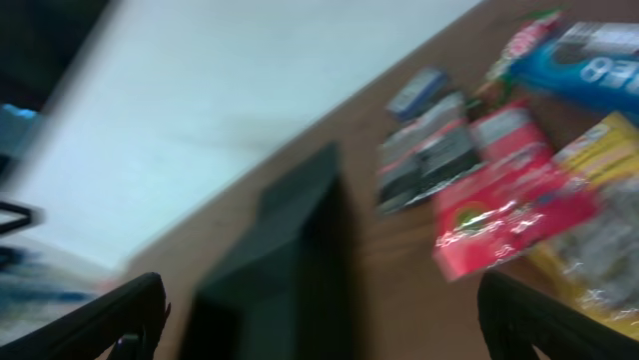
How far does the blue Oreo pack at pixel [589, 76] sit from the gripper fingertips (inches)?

11.0

